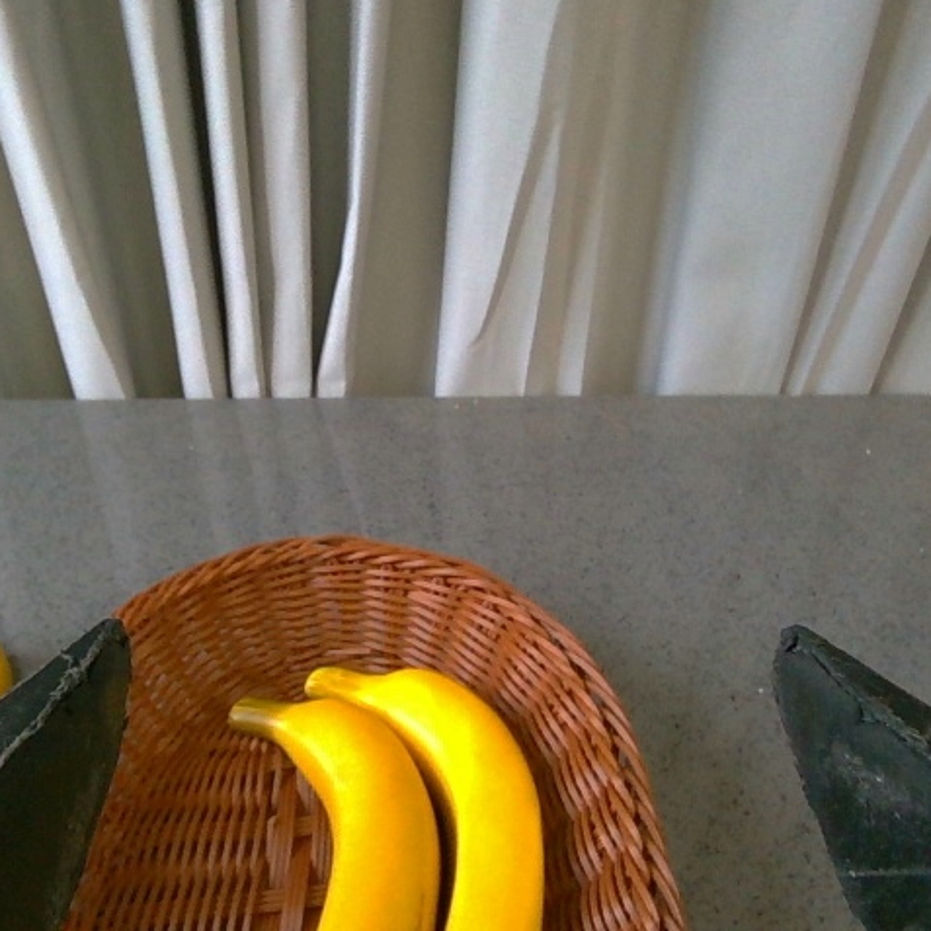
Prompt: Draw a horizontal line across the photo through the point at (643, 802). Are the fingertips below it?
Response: no

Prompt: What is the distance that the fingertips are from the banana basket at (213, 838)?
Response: 0.265 meters

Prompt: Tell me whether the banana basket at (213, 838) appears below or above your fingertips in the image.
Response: below

